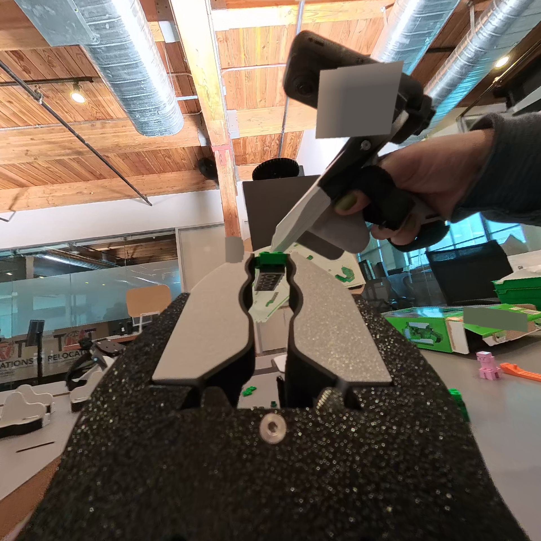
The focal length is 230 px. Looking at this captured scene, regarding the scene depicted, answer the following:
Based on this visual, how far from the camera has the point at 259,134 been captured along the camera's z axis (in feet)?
10.281

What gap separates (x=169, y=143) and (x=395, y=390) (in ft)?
11.931

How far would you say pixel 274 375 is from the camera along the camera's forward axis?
20.87 inches

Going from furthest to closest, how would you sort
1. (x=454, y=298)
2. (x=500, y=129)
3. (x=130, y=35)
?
(x=130, y=35)
(x=454, y=298)
(x=500, y=129)

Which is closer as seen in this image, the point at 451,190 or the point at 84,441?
the point at 84,441

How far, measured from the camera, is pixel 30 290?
3.924 m

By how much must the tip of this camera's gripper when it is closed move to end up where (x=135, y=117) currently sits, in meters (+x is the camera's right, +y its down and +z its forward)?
(-1.188, -1.340, 1.852)

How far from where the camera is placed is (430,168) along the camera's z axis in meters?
0.164

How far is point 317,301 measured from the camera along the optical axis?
0.091 meters

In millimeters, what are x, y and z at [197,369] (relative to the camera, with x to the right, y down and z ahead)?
(-21, 28, 65)

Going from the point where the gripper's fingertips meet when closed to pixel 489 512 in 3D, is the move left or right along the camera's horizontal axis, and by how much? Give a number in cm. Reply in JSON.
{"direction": "right", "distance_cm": 4.0}

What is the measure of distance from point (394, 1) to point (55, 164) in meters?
4.732

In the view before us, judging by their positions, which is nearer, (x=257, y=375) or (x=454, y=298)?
(x=257, y=375)

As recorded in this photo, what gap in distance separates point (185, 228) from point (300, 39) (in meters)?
4.299

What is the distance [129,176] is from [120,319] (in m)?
2.563

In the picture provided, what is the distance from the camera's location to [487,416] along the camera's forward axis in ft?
0.878

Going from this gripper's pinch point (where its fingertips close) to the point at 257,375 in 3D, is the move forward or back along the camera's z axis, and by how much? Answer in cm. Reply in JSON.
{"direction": "forward", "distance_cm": 40.5}

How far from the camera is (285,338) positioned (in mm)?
4025

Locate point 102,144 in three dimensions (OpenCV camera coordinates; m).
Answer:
(-2.141, -1.612, 2.896)

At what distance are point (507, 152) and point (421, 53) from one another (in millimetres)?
2965

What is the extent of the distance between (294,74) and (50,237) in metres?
5.439

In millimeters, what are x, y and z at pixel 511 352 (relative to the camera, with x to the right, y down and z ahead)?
(481, 163, 453)

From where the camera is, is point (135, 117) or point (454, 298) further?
point (135, 117)

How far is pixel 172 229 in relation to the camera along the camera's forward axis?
4.152m

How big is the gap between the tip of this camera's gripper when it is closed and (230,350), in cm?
8.2

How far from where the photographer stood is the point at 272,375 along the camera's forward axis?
531 mm

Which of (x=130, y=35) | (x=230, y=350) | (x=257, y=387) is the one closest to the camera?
(x=230, y=350)
